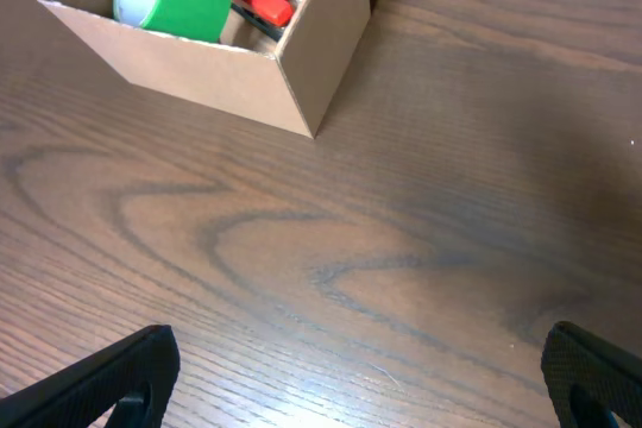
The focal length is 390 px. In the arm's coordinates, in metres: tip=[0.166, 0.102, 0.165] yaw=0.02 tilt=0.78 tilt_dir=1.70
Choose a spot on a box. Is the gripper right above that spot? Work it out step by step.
Box: at (270, 83)
Where the gripper would land: (387, 351)
Gap right in the image: about -0.071 m
Gap up in the image: about 0.167 m
Image right, in the arm's axes = (cos(yaw), sin(yaw)) = (cos(0.02), sin(0.02)) = (1.000, 0.020)
Image up, in the arm's axes = (-sin(yaw), cos(yaw)) = (-0.020, 1.000)
Move = gap right * image right + gap up * image up = -0.071 * (1.000, 0.020) + 0.167 * (-0.020, 1.000) = (-0.074, 0.166) m
Target = tip + move = (0.166, 0.102) + (-0.074, 0.166) = (0.092, 0.268) m
Length of the move = sqrt((-0.074)^2 + 0.166^2) = 0.182 m
Lined up (within 0.02 m)? 0.182 >= 0.02, so no
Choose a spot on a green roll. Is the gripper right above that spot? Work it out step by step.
Green roll: at (186, 18)
Where the gripper would land: (387, 351)
Gap right in the image: about -0.140 m
Gap up in the image: about 0.231 m
Image right, in the arm's axes = (cos(yaw), sin(yaw)) = (cos(0.02), sin(0.02)) = (1.000, 0.020)
Image up, in the arm's axes = (-sin(yaw), cos(yaw)) = (-0.020, 1.000)
Move = gap right * image right + gap up * image up = -0.140 * (1.000, 0.020) + 0.231 * (-0.020, 1.000) = (-0.145, 0.228) m
Target = tip + move = (0.166, 0.102) + (-0.145, 0.228) = (0.021, 0.330) m
Length of the move = sqrt((-0.145)^2 + 0.228^2) = 0.270 m
Lined up (within 0.02 m)? 0.270 >= 0.02, so no
